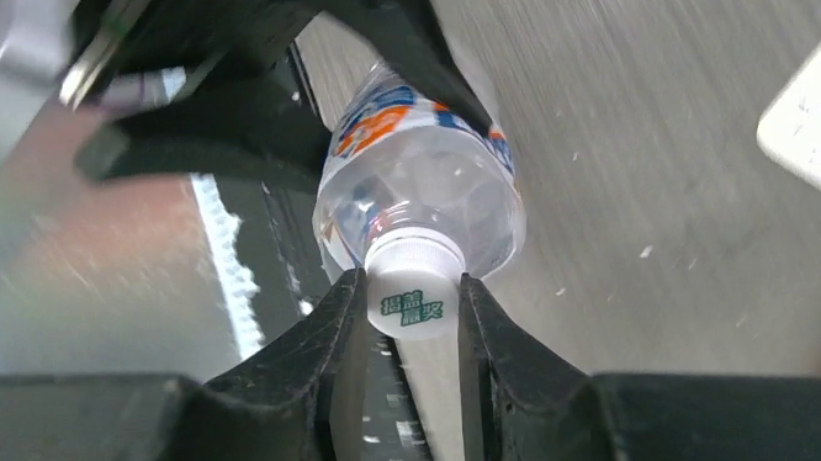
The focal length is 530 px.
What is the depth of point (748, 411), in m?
0.032
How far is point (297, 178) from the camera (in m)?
0.199
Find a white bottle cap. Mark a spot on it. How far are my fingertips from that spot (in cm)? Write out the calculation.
Where the fingertips would meet: pixel (414, 284), depth ≈ 14.9 cm
White bottle cap: pixel (413, 259), depth ≈ 14.5 cm
Forward = object depth - fingertip depth = 14.5 - 14.9 = -0.4 cm
Right of the fingertips ≈ 0.0 cm
Down from the fingertips ≈ -0.7 cm
Total distance = sqrt(forward^2 + right^2 + down^2) = sqrt((-0.4)^2 + 0.0^2 + (-0.7)^2) = 0.8 cm
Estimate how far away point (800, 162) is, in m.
0.328
